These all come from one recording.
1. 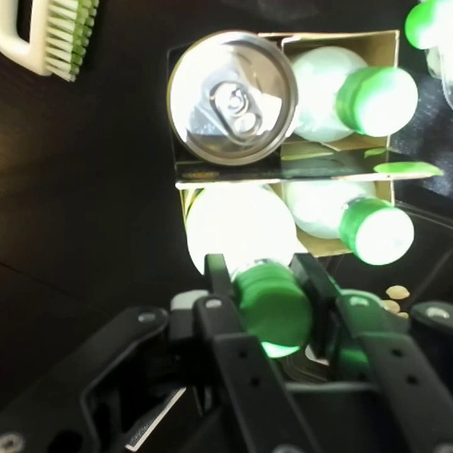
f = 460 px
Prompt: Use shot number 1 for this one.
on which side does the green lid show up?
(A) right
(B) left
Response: (A)

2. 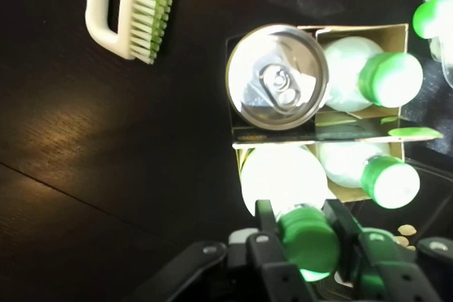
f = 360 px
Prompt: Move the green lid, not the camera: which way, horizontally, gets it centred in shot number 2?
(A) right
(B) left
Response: (B)

